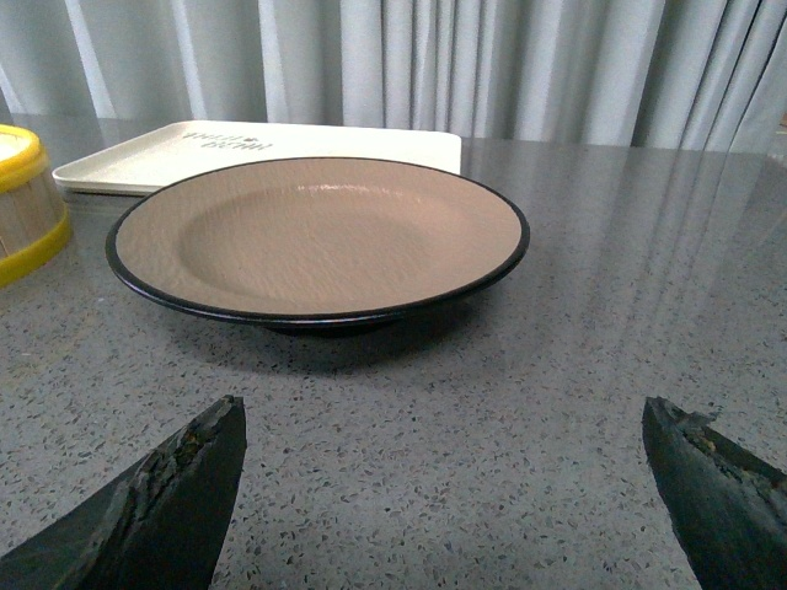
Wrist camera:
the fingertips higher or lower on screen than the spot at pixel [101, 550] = higher
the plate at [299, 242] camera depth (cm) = 30.6
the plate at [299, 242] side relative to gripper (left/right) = left
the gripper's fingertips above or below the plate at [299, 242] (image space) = below
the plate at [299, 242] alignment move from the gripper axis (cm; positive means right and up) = -6.8, -5.2
